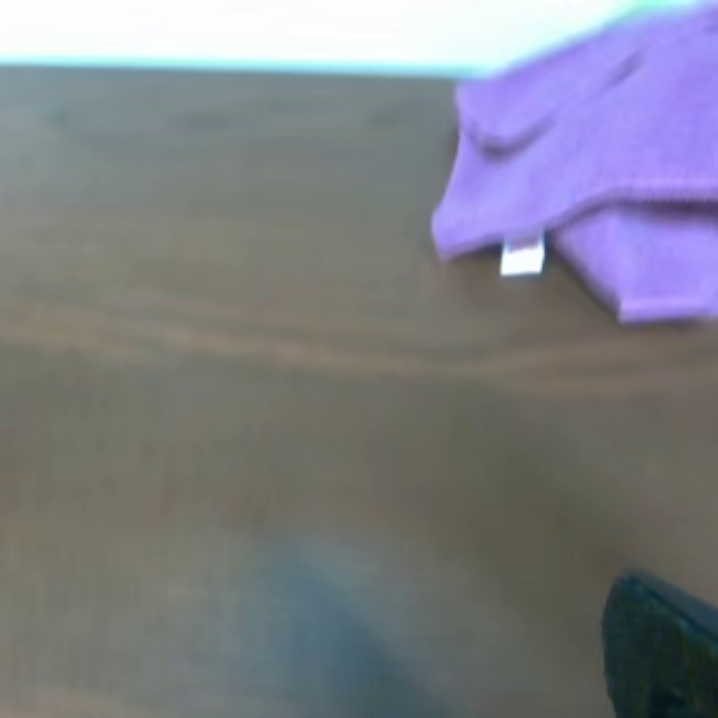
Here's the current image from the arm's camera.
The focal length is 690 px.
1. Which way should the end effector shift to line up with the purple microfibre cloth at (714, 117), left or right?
Right
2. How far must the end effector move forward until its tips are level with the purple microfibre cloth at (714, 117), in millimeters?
273 mm
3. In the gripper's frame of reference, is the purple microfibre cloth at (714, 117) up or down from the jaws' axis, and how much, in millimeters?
Up: 50 mm
